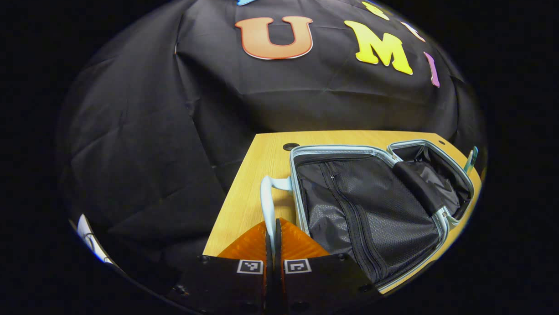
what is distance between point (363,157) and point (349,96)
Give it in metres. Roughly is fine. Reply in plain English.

Just about 0.34 meters.

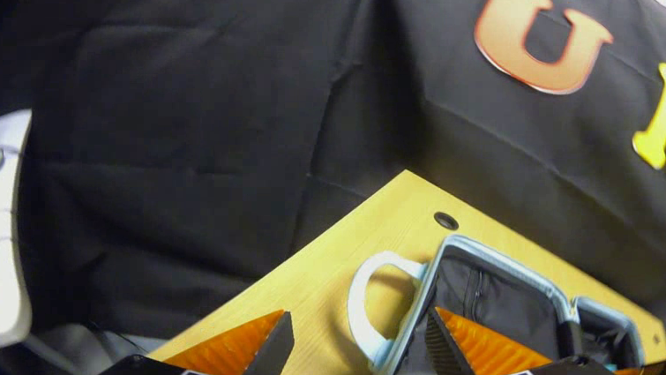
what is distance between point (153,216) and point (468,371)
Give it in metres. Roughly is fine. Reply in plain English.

Just about 0.70 meters.

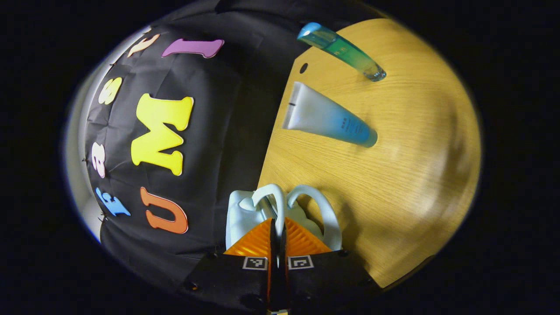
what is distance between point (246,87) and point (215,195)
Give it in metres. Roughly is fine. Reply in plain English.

Just about 0.52 meters.

